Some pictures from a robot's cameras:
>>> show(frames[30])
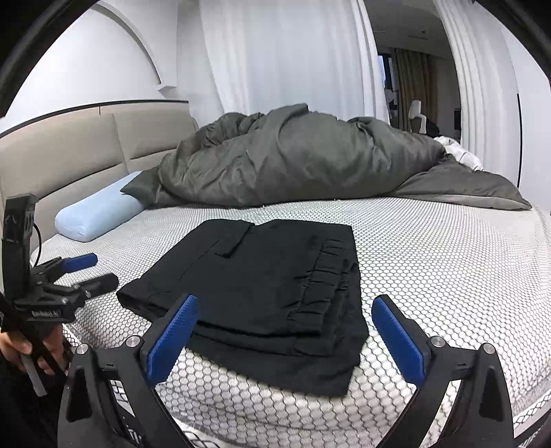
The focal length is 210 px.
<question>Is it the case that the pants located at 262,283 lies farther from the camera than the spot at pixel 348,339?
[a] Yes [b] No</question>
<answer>a</answer>
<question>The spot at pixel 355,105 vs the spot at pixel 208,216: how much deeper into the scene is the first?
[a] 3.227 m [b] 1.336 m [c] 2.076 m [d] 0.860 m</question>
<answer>d</answer>
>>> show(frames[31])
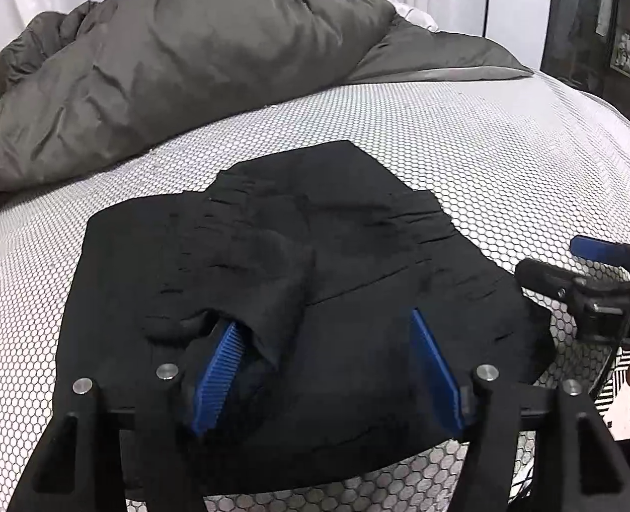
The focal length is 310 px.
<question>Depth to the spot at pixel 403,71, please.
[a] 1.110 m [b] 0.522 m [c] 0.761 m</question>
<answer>b</answer>
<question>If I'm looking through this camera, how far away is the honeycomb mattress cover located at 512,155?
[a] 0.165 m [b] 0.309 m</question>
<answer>b</answer>
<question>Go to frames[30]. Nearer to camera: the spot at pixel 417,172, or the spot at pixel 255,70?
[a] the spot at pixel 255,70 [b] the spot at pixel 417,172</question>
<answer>b</answer>
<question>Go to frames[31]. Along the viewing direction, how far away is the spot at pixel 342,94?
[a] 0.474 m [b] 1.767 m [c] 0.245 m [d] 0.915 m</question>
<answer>a</answer>
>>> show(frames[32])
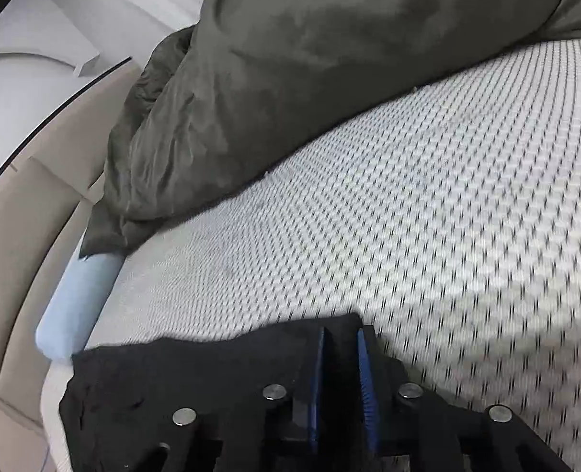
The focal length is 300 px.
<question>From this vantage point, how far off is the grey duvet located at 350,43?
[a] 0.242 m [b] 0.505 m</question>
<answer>a</answer>
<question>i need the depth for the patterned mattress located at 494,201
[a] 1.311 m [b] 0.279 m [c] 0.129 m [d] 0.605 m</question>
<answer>c</answer>
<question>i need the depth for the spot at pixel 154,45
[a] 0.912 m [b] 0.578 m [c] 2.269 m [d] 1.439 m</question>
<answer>d</answer>
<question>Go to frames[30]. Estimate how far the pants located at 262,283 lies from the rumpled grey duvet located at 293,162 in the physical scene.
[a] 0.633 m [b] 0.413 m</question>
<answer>b</answer>
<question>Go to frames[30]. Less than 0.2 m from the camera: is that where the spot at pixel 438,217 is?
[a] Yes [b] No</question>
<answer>b</answer>
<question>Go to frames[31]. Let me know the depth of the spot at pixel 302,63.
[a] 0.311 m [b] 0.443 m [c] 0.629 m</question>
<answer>b</answer>
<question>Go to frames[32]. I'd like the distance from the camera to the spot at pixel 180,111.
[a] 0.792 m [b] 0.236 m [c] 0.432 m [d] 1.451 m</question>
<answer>c</answer>
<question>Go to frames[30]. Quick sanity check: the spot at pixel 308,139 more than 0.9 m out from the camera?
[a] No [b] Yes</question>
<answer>a</answer>
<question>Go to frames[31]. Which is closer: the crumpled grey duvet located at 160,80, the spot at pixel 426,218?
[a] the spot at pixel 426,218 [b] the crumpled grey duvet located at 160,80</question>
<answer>a</answer>
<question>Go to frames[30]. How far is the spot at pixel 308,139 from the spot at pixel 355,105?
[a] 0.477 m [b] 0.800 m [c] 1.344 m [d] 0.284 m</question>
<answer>c</answer>
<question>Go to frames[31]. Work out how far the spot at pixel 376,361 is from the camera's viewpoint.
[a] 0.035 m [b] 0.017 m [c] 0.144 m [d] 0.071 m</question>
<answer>c</answer>
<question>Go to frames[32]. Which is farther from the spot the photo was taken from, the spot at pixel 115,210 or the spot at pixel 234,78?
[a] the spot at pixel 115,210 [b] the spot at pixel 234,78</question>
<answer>a</answer>
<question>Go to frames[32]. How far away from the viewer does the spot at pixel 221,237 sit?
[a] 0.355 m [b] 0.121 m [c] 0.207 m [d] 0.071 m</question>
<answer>a</answer>
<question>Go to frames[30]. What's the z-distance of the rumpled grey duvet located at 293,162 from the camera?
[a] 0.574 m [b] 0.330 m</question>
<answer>a</answer>
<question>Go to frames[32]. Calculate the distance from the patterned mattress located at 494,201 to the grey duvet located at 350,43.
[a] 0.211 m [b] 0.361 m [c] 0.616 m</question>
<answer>a</answer>
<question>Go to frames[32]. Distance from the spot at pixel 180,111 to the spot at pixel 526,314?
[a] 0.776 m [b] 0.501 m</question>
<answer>b</answer>
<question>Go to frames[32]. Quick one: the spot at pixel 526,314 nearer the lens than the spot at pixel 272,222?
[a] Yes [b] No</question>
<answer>a</answer>
